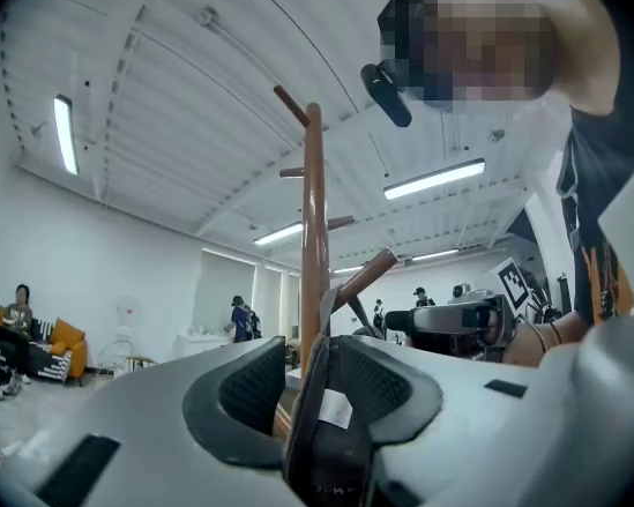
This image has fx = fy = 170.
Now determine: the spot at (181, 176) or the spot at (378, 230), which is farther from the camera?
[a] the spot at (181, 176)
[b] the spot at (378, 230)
b
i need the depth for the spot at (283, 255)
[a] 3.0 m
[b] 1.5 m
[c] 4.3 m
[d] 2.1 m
c
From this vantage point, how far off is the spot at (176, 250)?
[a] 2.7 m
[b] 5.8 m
a
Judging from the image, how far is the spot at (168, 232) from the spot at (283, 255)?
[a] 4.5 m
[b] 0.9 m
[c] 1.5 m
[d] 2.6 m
d
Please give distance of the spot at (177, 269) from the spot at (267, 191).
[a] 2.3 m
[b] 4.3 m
a
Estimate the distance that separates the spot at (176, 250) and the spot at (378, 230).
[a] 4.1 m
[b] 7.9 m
a
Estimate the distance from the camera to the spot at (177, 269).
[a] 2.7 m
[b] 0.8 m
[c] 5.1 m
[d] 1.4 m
a
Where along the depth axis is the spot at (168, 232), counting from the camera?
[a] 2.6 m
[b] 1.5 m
a
